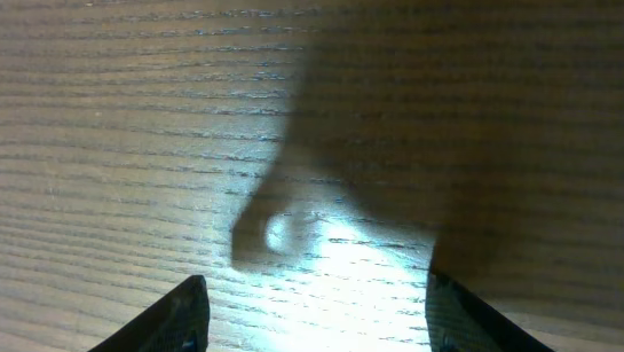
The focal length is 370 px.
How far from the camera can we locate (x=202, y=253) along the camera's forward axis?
109mm

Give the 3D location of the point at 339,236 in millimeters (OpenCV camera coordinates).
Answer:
(7, 16, 96)

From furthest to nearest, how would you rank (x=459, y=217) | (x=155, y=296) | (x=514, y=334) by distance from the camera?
(x=155, y=296), (x=459, y=217), (x=514, y=334)

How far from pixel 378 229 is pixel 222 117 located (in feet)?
0.157

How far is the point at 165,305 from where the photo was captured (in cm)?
7.7

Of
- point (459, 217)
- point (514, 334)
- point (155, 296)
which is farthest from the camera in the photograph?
point (155, 296)

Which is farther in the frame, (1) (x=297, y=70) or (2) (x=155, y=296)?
(2) (x=155, y=296)

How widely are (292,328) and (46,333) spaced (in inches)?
3.80

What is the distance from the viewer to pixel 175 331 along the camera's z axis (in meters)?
0.077

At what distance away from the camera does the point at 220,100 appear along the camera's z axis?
9.1 cm

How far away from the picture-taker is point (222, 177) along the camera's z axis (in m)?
0.099

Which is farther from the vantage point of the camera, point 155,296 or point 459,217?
point 155,296

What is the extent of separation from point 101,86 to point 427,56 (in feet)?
0.272

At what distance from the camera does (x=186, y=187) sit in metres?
0.102

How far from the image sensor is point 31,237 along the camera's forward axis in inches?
4.85

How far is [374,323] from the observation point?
0.338 feet

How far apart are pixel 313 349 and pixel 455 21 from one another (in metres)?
0.095

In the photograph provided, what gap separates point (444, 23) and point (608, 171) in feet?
0.153

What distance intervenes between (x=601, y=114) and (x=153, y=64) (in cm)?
10.1

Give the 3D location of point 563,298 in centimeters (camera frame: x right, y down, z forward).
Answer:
(6.1, 3.0, 8.8)

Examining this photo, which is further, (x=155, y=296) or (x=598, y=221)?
(x=155, y=296)

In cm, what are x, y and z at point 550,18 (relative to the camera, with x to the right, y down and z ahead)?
(4.6, -3.1, 7.0)

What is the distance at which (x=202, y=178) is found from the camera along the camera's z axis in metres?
0.100
